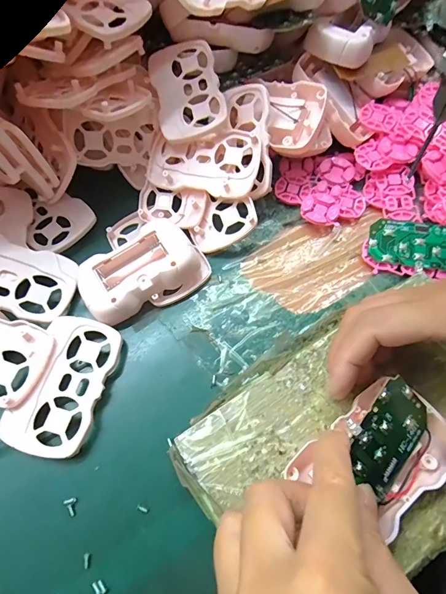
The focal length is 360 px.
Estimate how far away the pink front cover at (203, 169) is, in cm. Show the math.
Edge pixels: (151, 151), (258, 170)
Physical size ≈ 8.8 cm
Size in the image = sqrt((258 - 151)^2 + (170 - 151)^2) = 109 px
Distance = focal length * physical size / size in the image = 360 * 8.8 / 109 = 29.1 cm
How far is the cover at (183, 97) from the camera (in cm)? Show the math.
Edge pixels: (175, 44), (198, 137)
Physical size ≈ 7.7 cm
Size in the image = sqrt((198 - 175)^2 + (137 - 44)^2) = 96 px
Distance = focal length * physical size / size in the image = 360 * 7.7 / 96 = 28.9 cm
